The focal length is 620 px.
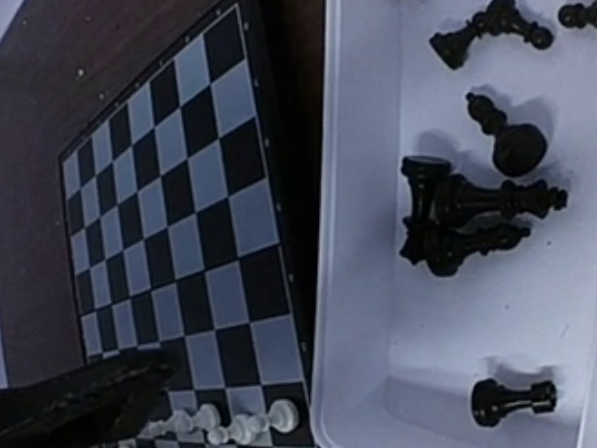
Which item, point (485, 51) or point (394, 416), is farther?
point (394, 416)

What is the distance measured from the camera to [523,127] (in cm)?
19.2

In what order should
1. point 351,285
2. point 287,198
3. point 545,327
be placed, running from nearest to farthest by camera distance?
point 545,327, point 351,285, point 287,198

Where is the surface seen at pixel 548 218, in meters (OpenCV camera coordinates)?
(0.086, -0.002, 0.199)

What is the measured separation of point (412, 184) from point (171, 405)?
22.0cm

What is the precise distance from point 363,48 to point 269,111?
71 mm

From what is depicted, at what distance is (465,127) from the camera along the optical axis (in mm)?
224

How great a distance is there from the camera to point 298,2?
0.296 meters

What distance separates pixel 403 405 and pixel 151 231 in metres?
0.199

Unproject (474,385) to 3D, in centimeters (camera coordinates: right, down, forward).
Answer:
(6.2, 5.7, 20.8)

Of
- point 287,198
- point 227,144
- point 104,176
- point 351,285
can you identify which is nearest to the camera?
point 351,285

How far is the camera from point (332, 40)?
0.735 feet

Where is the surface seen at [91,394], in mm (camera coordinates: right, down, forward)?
(-43, 35, 120)

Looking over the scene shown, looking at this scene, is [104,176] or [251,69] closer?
[251,69]

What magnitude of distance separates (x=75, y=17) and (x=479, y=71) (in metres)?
0.425

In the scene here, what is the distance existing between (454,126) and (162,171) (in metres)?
0.196

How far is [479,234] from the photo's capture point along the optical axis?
0.211 metres

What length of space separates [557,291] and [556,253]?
0.043 ft

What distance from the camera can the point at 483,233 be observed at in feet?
0.688

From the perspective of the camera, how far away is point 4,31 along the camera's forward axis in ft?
2.334

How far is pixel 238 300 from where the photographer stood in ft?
1.014

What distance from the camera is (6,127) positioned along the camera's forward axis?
68.3 cm

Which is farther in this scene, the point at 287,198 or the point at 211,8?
the point at 211,8
